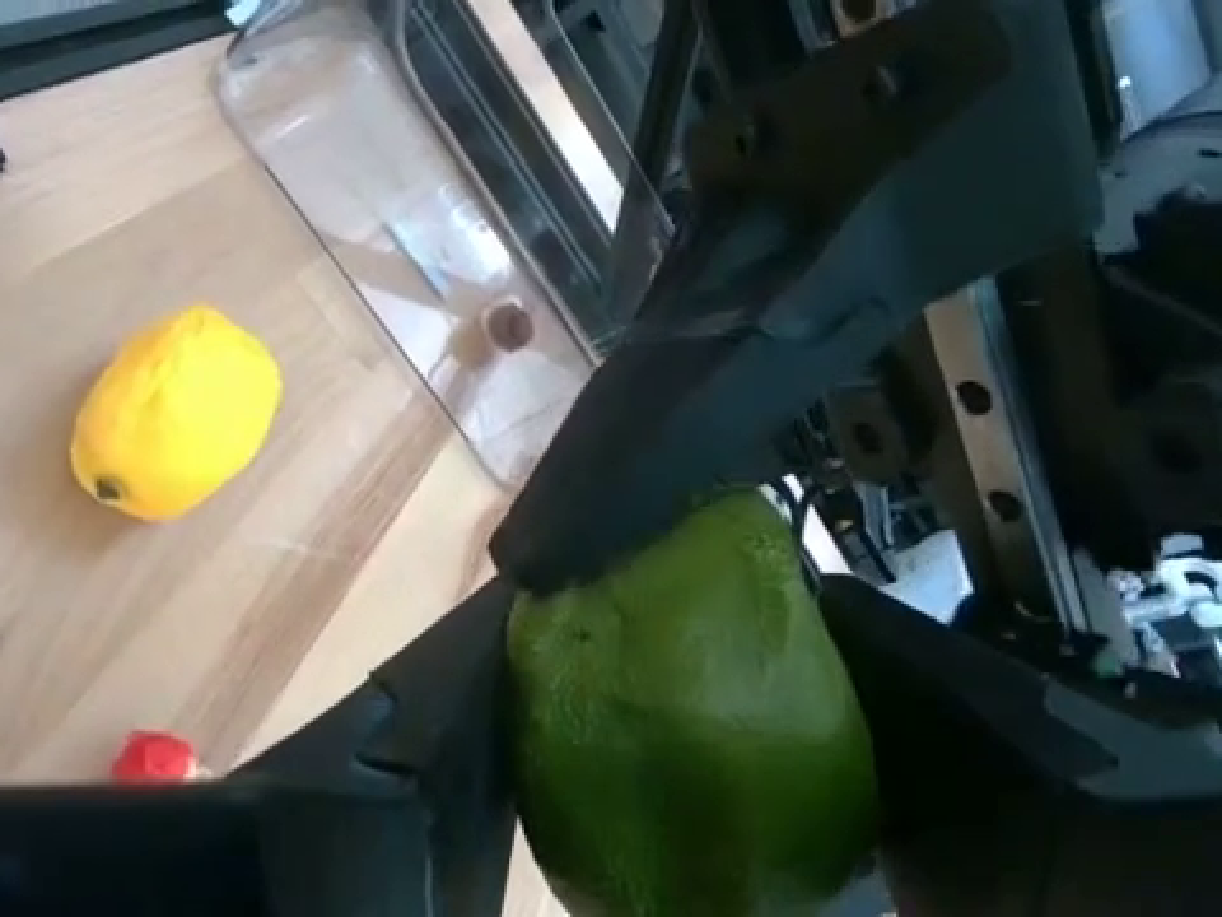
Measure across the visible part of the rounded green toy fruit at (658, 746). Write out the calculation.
True size: about 3.5 cm
Opposite edges: (520, 799), (849, 674)
Size in the image = sqrt((849 - 520)^2 + (799 - 674)^2) = 352 px
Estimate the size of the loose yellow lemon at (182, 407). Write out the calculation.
True size: about 6.3 cm
Opposite edges: (111, 507), (240, 327)
Size in the image = sqrt((240 - 111)^2 + (507 - 327)^2) = 221 px
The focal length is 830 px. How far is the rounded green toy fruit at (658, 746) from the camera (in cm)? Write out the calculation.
Distance = focal length * true size / size in the image = 830 * 3.5 / 352 = 8.3 cm
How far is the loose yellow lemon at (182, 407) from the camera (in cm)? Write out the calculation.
Distance = focal length * true size / size in the image = 830 * 6.3 / 221 = 23.7 cm
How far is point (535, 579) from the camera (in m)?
0.09
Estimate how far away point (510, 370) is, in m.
0.43
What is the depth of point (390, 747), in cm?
6.1
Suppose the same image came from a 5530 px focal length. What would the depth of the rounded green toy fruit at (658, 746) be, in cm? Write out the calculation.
Distance = focal length * true size / size in the image = 5530 * 3.5 / 352 = 55.0 cm
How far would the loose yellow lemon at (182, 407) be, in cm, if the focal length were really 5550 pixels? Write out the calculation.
Distance = focal length * true size / size in the image = 5550 * 6.3 / 221 = 158.2 cm
